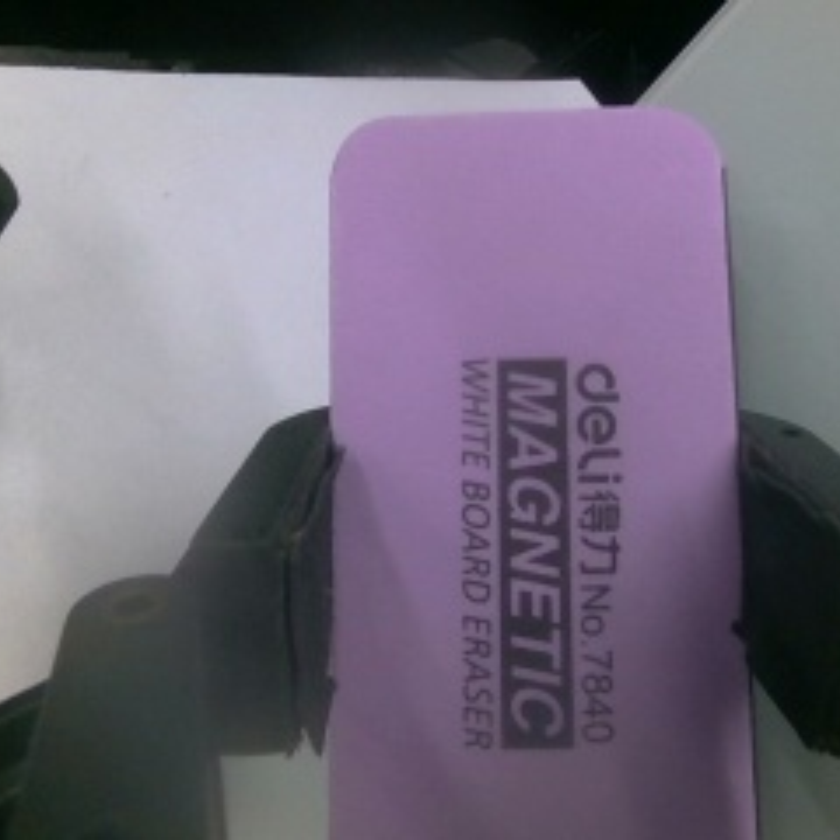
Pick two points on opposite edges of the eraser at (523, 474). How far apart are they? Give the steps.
Physical span ~ 4.5 cm
Edges: (341, 474), (733, 474)
Apparent span = 733 - 341 = 392 px
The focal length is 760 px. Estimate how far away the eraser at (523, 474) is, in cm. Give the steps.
Depth = focal length * physical span / apparent span = 760 * 4.5 / 392 = 8.7 cm
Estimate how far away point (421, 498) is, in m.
0.087
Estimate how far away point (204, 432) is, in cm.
28.0
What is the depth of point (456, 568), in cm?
8.7
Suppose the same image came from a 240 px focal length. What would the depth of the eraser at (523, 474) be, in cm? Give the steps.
Depth = focal length * physical span / apparent span = 240 * 4.5 / 392 = 2.8 cm
